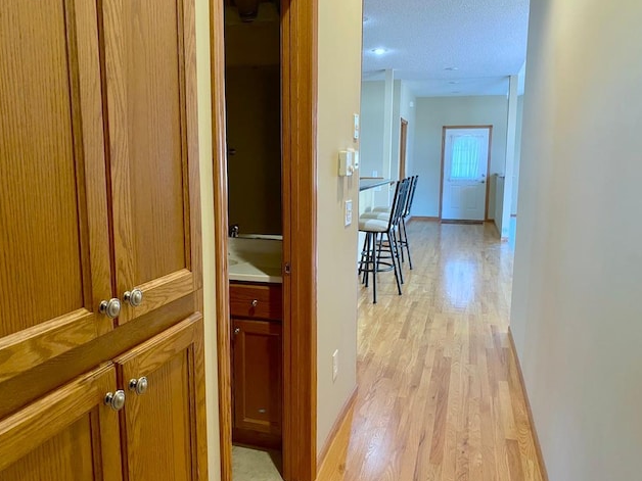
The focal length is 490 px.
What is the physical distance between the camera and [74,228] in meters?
0.72

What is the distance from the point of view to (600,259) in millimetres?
1423

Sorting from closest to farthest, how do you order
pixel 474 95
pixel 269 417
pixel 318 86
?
pixel 318 86
pixel 269 417
pixel 474 95

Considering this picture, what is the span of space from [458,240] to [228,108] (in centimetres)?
627

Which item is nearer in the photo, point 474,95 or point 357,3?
point 357,3

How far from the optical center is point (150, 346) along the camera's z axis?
3.03ft

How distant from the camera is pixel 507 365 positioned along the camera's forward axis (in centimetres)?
314

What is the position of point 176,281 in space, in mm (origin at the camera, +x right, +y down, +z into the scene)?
(-293, 83, 989)

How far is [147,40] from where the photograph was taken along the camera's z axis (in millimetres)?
868

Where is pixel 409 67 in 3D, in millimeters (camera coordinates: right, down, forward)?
(1305, -2551, 7233)

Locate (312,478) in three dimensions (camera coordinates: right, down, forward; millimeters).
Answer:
(-35, 957, 1963)

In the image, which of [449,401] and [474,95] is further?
[474,95]

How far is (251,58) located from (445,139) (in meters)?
8.60

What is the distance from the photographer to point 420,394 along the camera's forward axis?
9.00 feet

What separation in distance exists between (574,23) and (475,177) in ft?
28.2

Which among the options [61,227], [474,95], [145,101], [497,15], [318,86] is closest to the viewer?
[61,227]

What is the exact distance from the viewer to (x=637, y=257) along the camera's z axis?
113cm

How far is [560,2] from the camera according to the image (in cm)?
219

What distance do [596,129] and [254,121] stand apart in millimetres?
1465

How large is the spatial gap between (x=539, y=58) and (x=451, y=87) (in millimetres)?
6595

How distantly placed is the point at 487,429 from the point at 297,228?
4.73 feet

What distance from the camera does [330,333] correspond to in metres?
2.16

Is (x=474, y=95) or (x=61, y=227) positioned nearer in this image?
(x=61, y=227)
